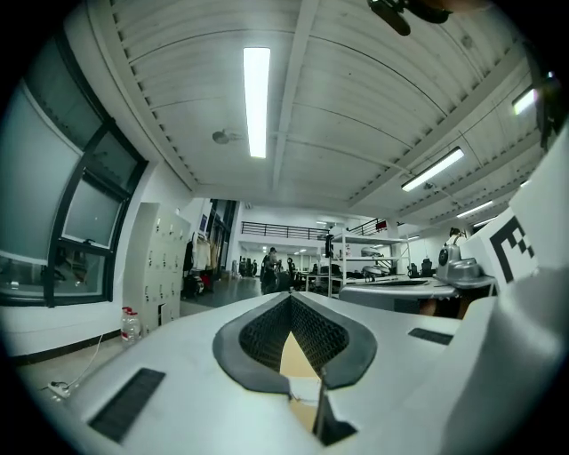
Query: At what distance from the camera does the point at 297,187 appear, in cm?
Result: 275.2
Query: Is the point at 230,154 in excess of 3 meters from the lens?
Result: no
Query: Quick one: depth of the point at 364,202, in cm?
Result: 311.9
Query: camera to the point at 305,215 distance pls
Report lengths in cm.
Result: 518.4
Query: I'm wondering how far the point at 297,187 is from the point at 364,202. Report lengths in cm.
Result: 178.2
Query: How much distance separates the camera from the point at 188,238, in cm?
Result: 263.3
